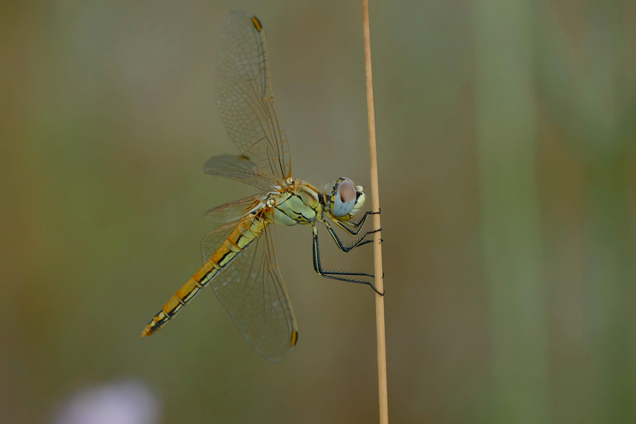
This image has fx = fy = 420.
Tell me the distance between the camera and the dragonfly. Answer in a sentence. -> Relative to the camera, the dragonfly sits at a depth of 62 millimetres.
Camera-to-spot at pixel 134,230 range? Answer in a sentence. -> The spot at pixel 134,230 has a depth from the camera of 74 millimetres.
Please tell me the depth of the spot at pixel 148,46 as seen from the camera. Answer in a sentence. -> The spot at pixel 148,46 sits 78 millimetres from the camera.
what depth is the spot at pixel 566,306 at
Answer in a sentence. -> The camera's distance to the spot at pixel 566,306 comes out to 59 millimetres.
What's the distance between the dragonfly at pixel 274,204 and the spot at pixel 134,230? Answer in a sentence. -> Taking depth into account, the dragonfly at pixel 274,204 and the spot at pixel 134,230 are 30 millimetres apart.
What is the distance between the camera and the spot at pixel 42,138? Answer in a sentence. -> The camera sees the spot at pixel 42,138 at a depth of 78 millimetres.
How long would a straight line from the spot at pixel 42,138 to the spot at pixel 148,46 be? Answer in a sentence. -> Taking depth into account, the spot at pixel 42,138 and the spot at pixel 148,46 are 26 millimetres apart.
